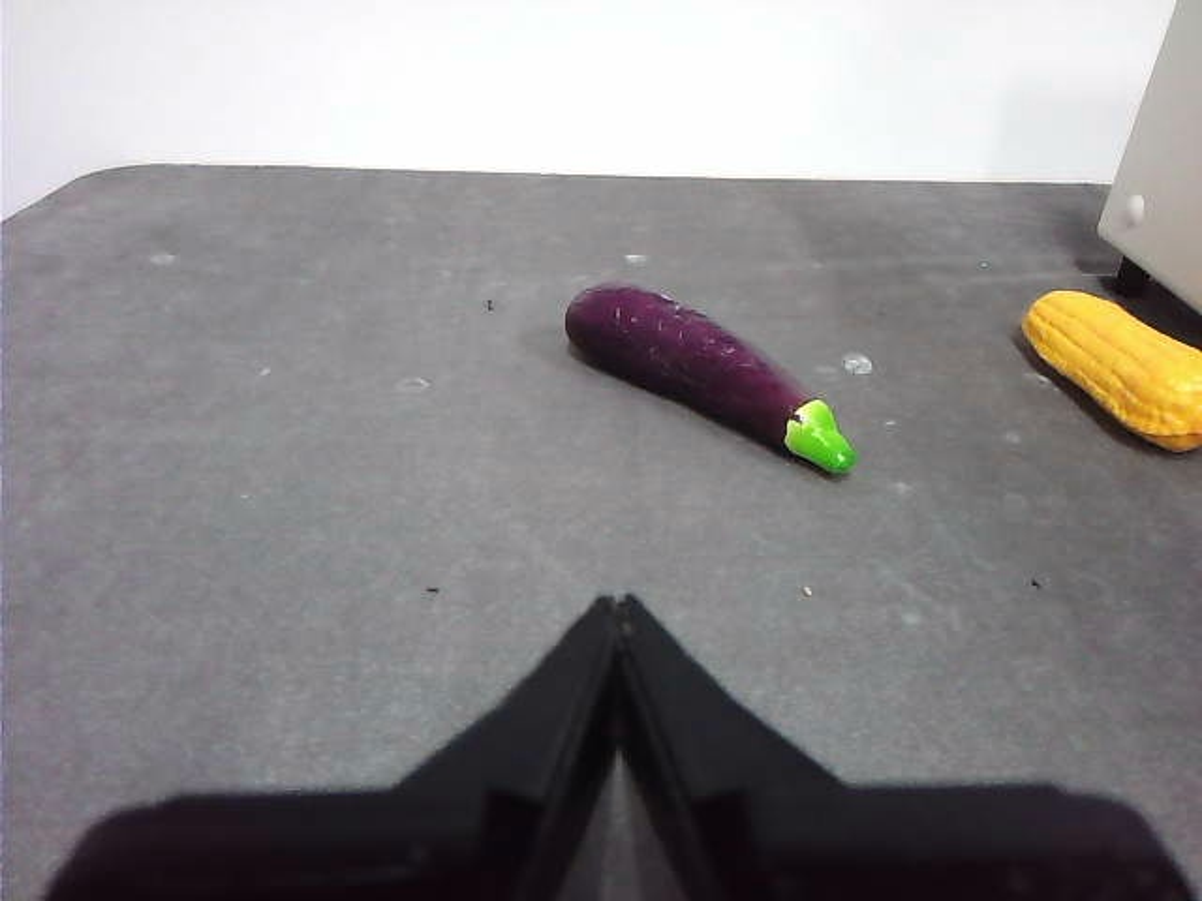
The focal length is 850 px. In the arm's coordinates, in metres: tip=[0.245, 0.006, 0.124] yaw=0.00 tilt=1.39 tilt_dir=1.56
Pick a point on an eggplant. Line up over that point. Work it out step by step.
Eggplant: pixel (641, 336)
Spot straight below the gripper: below the image
Offset right in the image ≈ 0.014 m
Offset up in the image ≈ 0.286 m
Image right, in the arm's axes = (cos(yaw), sin(yaw)) = (cos(0.00), sin(0.00)) = (1.000, 0.000)
Image up, in the arm's axes = (-sin(yaw), cos(yaw)) = (0.000, 1.000)
Move = offset right * image right + offset up * image up = 0.014 * (1.000, 0.000) + 0.286 * (0.000, 1.000) = (0.014, 0.286) m
Target = tip + move = (0.245, 0.006) + (0.014, 0.286) = (0.259, 0.292) m
Length of the move = sqrt(0.014^2 + 0.286^2) = 0.286 m
Lined up before moving (within 0.02 m)? 0.286 >= 0.02, so no
